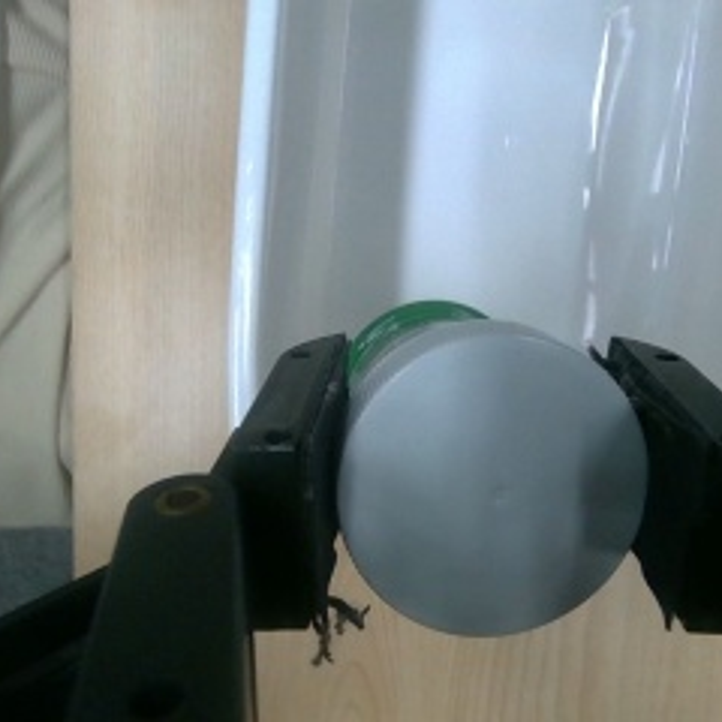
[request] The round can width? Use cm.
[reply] 3.9
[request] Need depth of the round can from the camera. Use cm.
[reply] 8.3
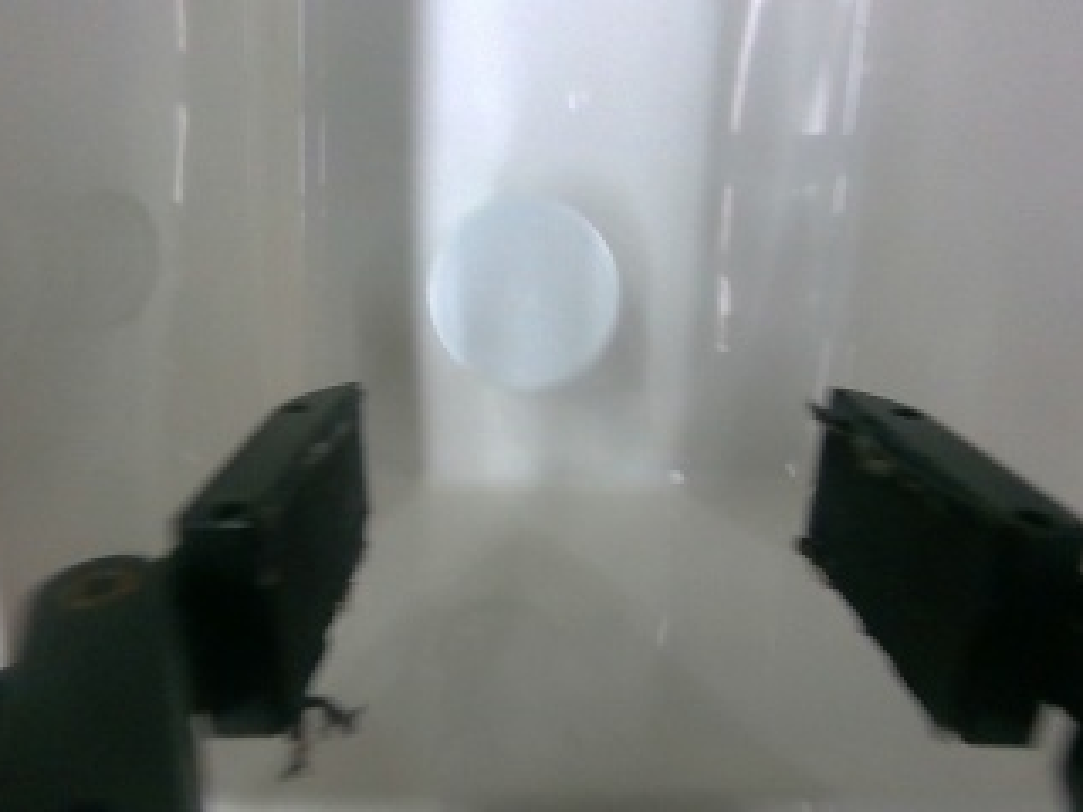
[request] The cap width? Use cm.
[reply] 5.5
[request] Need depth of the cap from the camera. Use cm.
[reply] 21.1
